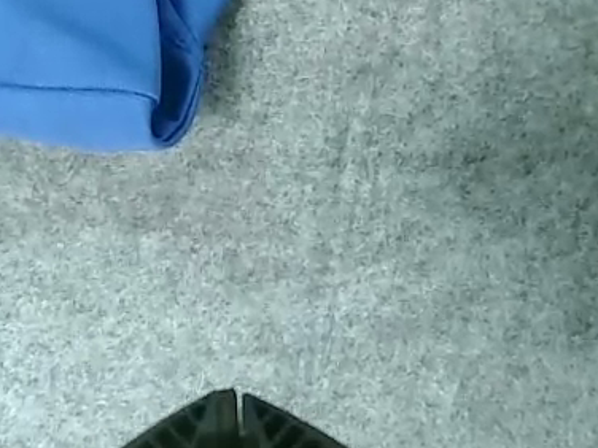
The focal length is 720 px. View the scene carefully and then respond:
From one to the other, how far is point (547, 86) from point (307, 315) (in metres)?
0.106

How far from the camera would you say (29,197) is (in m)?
0.254

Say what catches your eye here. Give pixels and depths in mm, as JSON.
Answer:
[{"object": "loose blue shirt", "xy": [46, 16], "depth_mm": 200}]

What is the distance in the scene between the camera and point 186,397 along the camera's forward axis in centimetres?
24.9

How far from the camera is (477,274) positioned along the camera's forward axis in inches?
9.34

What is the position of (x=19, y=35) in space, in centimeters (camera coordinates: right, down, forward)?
(-7.6, -5.1, 20.0)

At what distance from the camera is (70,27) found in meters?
0.199

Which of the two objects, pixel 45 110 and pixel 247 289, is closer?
pixel 45 110

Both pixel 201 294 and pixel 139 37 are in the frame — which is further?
pixel 201 294

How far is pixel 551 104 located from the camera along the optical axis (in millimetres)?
234

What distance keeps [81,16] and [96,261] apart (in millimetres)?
87

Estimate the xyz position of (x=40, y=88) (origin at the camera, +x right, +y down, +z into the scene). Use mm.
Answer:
(-71, -37, 201)

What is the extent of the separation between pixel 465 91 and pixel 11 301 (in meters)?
0.173

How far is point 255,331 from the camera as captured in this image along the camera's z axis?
0.805 feet

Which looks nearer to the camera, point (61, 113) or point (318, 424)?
point (61, 113)

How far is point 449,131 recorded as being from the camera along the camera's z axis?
237mm

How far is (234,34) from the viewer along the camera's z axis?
24.4 centimetres

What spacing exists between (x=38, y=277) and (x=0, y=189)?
34mm
